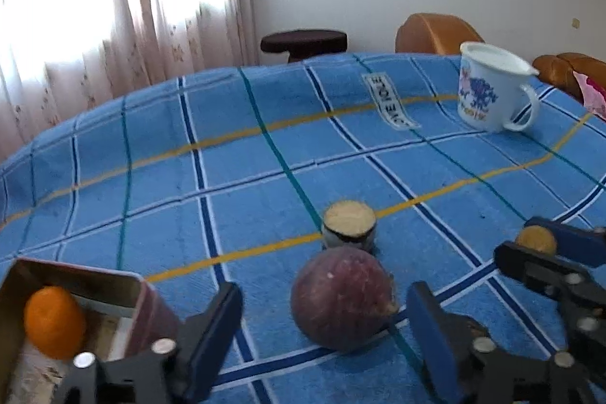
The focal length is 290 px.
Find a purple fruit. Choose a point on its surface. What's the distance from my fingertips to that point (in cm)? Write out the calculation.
Where the fingertips would meet: pixel (323, 288), depth ≈ 13.1 cm
Purple fruit: pixel (341, 300), depth ≈ 12.0 cm
Ahead = object depth - fingertip depth = 12.0 - 13.1 = -1.1 cm
Right of the fingertips ≈ 0.8 cm
Down from the fingertips ≈ 0.3 cm
Straight-line distance = √(ahead² + right² + down²) = √((-1.1)² + 0.8² + 0.3²) = 1.4 cm
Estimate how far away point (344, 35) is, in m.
1.74
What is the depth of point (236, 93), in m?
0.30
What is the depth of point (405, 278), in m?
0.17
